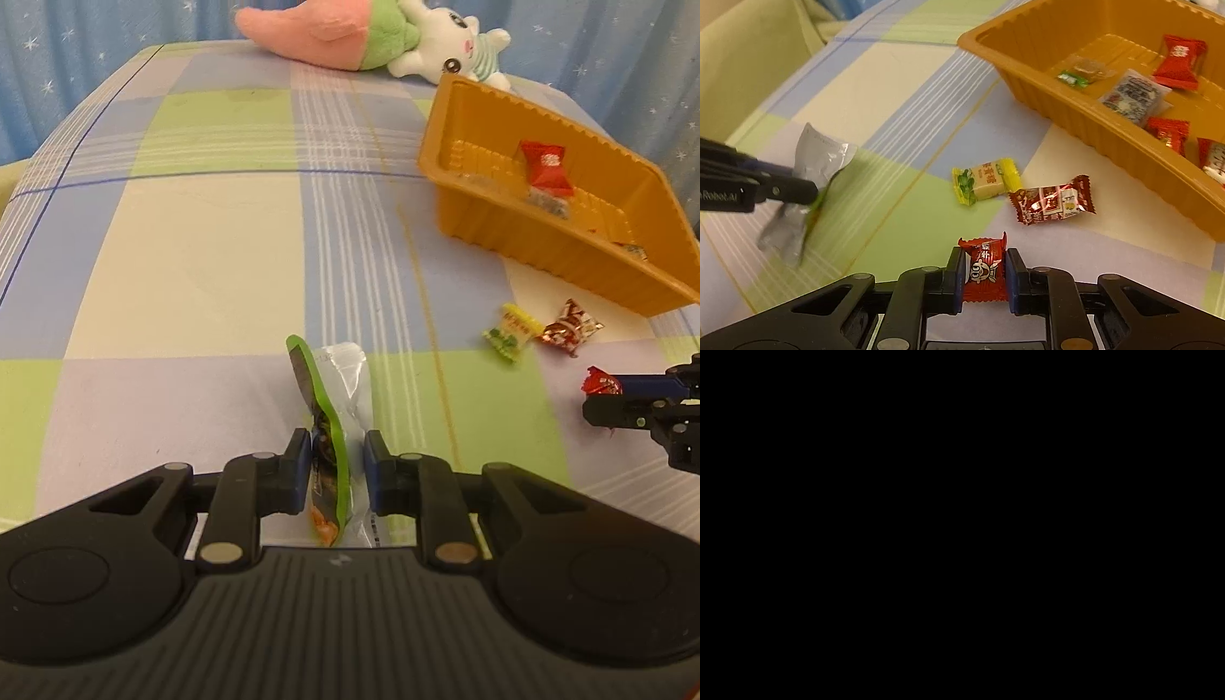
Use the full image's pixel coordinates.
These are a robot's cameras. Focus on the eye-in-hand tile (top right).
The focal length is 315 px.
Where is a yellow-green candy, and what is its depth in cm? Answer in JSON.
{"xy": [985, 180], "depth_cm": 21.2}
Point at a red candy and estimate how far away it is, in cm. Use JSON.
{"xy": [983, 266], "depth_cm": 13.6}
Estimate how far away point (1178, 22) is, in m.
0.240
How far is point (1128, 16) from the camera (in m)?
0.283
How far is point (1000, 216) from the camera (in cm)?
20.7
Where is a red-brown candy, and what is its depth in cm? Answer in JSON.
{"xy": [1051, 205], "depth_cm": 18.8}
